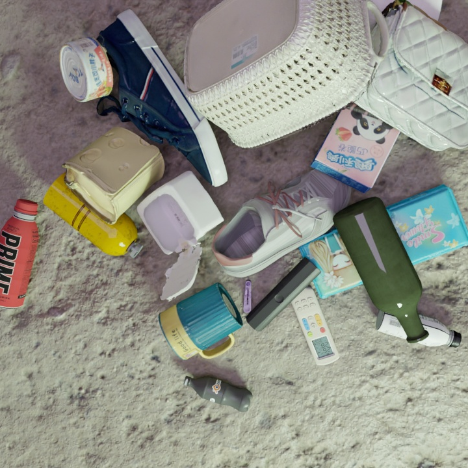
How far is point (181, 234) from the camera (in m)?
0.833
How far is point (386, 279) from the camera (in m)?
0.792
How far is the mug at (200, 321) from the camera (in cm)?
92.7
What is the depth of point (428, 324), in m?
0.859
